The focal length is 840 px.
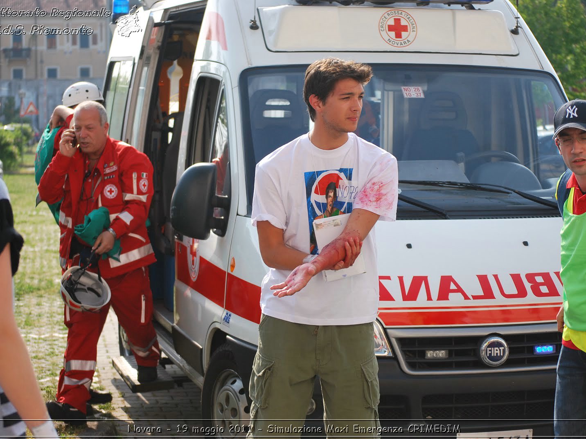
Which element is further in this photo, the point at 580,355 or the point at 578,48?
the point at 578,48

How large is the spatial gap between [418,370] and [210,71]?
224 centimetres

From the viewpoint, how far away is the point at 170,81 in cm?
682

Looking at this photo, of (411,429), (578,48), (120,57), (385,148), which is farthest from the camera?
(578,48)

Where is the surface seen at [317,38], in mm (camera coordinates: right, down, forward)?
(137, -1022, 4754)

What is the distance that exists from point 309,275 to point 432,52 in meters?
2.38

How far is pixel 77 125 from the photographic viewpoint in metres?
5.50

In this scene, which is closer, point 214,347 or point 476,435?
point 476,435

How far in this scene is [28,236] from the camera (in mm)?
15251

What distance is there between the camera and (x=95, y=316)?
5.57 meters

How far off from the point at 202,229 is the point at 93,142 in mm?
1482

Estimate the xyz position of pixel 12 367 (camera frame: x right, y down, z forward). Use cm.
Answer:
(-72, 38, 216)

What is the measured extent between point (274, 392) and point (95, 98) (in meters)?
4.18

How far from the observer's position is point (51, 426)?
226 cm

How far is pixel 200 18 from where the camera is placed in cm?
642

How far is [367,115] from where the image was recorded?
185 inches

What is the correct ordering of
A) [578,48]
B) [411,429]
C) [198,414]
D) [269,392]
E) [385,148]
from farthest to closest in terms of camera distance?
[578,48] > [198,414] > [385,148] > [411,429] > [269,392]

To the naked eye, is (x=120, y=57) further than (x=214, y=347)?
Yes

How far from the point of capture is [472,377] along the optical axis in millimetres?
3764

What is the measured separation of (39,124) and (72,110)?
58604mm

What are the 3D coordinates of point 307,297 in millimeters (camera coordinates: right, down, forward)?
(55, 298, 3213)

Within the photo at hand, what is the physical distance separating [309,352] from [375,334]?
0.62 meters

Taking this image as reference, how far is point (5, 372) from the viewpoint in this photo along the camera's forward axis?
215cm
